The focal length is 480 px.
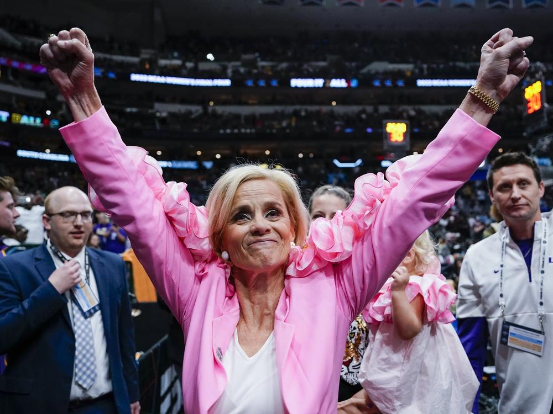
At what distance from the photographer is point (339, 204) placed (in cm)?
265

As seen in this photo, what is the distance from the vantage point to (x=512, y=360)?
222cm

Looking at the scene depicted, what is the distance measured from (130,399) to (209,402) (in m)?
1.85

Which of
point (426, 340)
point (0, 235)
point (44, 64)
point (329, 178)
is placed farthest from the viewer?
point (329, 178)

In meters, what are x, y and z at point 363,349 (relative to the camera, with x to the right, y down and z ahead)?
(0.39, 0.64, 2.12)

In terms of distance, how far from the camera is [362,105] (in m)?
28.8

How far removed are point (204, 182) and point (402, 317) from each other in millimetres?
21404

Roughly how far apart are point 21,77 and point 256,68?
12.5 meters

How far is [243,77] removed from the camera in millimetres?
26781

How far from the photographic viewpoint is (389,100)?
2884 centimetres

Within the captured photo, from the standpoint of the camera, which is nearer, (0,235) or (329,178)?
(0,235)

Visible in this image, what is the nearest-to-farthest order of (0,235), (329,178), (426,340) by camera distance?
(426,340) → (0,235) → (329,178)

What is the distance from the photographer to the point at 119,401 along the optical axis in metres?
2.53

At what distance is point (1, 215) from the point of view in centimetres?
301

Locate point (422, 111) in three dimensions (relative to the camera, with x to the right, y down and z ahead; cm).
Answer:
(846, -554, 2759)

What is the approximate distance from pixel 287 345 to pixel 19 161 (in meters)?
25.2

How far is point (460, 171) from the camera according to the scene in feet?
4.01

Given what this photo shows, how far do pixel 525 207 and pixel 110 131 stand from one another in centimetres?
192

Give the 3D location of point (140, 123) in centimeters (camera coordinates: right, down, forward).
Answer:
(-735, -450, 2572)

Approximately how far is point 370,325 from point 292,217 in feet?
2.49

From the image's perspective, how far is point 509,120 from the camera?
87.2ft

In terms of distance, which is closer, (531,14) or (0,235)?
(0,235)

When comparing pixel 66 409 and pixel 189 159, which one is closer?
pixel 66 409
